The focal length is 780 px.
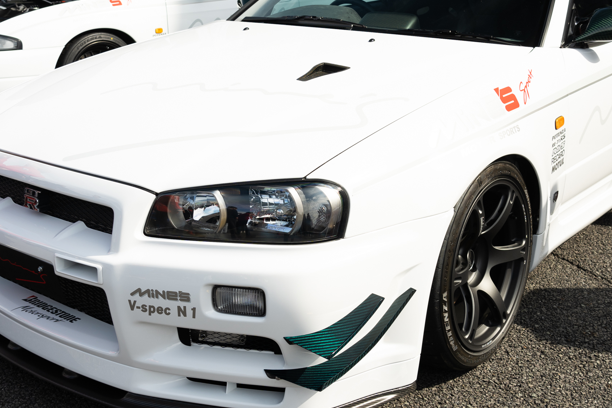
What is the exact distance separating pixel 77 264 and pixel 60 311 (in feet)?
1.07

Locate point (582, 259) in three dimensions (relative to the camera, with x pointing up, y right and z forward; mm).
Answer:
(-268, 1322, 3603)

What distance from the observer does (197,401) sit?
7.11 ft

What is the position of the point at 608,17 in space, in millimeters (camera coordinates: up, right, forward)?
(728, 1181, 2927)

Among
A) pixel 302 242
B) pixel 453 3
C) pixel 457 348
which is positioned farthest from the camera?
pixel 453 3

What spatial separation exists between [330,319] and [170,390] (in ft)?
1.66

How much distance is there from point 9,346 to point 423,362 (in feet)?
4.36

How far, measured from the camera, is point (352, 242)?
207cm

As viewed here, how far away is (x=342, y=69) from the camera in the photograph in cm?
268

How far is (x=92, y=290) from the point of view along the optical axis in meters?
2.25

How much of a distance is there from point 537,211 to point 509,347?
0.52 metres

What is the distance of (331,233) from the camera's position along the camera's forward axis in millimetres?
2060

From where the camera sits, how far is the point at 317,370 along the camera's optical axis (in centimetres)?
210

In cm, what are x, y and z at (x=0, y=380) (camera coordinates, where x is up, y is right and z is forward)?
(-58, -99, 265)

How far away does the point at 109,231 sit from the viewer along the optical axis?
220 centimetres

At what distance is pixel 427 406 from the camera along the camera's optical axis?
2.48 m

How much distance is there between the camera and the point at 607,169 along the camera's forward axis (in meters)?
3.34

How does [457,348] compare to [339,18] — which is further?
[339,18]

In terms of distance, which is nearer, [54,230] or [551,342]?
[54,230]

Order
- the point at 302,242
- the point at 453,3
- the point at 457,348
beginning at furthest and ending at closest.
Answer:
the point at 453,3 > the point at 457,348 > the point at 302,242

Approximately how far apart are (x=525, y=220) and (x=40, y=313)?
1.65 m

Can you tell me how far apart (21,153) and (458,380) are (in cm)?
158
